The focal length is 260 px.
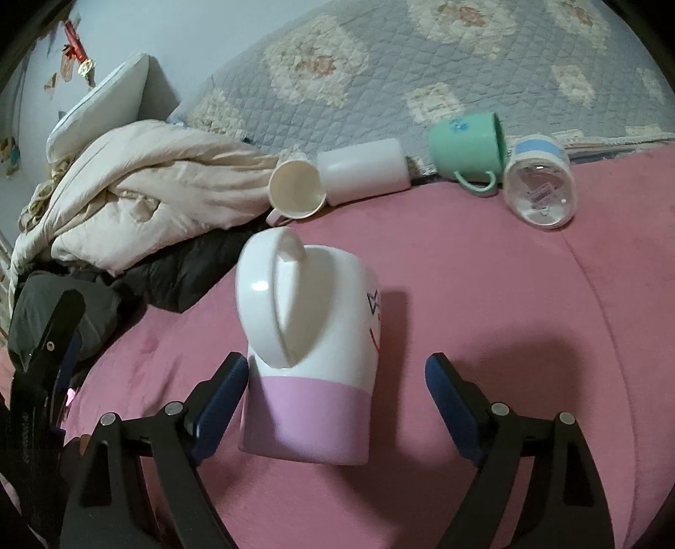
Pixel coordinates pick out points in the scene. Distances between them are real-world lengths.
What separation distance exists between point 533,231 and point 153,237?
17.58 inches

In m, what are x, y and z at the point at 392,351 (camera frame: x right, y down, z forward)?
(0.038, 0.045, 0.172)

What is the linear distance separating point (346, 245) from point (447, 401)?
0.205 meters

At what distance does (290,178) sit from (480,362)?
0.312 metres

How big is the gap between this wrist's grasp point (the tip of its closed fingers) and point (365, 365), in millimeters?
16

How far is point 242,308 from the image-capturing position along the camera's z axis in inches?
3.87

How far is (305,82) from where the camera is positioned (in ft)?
1.214

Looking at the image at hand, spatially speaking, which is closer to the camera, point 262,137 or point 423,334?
point 423,334

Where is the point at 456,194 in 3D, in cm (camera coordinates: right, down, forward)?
(13.9, -10.5, 26.8)

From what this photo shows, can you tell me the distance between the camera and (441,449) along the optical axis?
4.55 inches

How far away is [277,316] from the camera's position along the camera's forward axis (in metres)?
0.098

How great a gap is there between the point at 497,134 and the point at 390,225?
18.2 cm

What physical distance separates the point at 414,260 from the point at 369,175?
0.461ft

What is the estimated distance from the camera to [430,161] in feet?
1.064

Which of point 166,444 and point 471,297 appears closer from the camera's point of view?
point 166,444

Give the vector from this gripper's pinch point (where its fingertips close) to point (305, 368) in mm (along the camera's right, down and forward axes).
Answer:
(-15, -1, -23)

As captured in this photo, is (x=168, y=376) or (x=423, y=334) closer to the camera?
(x=423, y=334)

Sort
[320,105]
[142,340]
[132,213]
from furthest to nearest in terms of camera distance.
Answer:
[320,105]
[142,340]
[132,213]

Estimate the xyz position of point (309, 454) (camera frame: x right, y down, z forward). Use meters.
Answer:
(-0.012, 0.070, 0.090)

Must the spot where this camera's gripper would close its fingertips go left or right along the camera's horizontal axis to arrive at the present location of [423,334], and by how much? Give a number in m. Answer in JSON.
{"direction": "right", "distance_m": 0.059}

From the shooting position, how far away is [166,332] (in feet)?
1.077

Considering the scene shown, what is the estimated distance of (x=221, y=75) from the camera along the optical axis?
0.387 metres

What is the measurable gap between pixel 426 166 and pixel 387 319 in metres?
0.253

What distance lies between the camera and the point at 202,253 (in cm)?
32.9

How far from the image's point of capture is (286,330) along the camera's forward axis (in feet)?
0.334

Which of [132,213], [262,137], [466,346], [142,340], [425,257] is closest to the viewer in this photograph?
[466,346]

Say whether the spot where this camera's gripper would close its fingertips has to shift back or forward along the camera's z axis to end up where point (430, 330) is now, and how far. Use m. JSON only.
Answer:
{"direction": "forward", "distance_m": 0.042}
